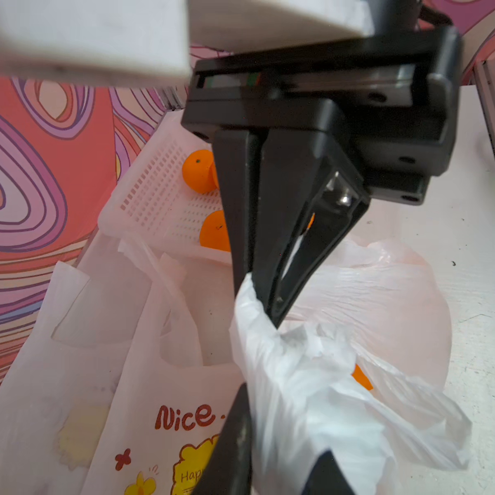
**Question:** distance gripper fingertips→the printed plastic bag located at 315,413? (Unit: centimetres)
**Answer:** 2.5

